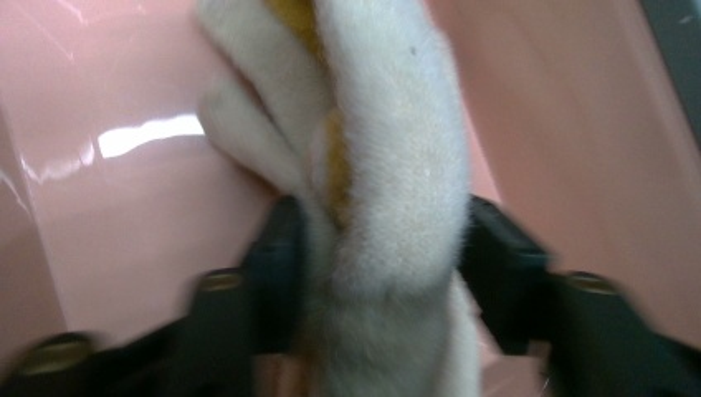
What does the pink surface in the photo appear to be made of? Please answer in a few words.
Smooth, glossy plastic

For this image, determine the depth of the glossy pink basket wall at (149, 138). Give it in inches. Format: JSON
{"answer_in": 5.5}

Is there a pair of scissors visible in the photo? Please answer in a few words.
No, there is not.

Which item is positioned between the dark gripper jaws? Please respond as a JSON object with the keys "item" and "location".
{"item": "fuzzy off-white fabric item", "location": "between the dark gripper jaws"}

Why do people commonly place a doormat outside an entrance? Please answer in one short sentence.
A doormat allows people to wipe dirt and moisture from their shoes before entering.

